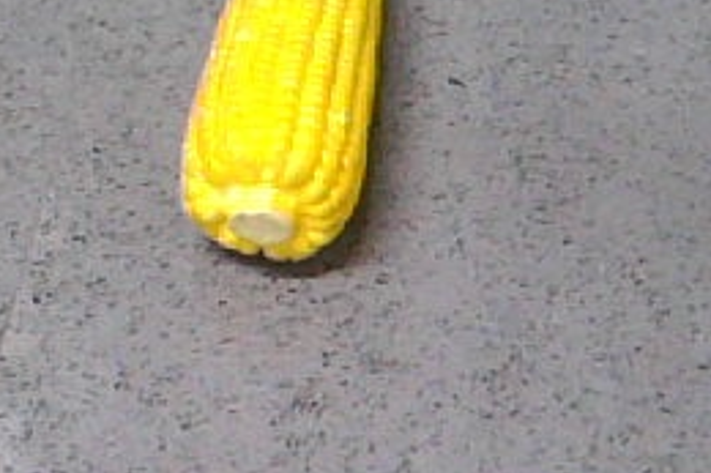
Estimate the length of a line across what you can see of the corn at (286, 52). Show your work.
Physical size ≈ 4.8 cm
Opposite edges: (214, 42), (377, 65)
Size in pixels = √((377 − 214)² + (65 − 42)²) = 165 px
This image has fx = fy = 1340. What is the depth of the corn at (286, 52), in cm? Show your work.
Distance from the camera = focal length × physical size / size in pixels = 1340 × 4.8 / 165 = 39.0 cm
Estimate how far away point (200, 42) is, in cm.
45.7
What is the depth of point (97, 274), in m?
0.38
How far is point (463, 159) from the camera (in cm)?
41.1
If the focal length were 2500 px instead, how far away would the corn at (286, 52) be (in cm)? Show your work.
Distance from the camera = focal length × physical size / size in pixels = 2500 × 4.8 / 165 = 72.7 cm
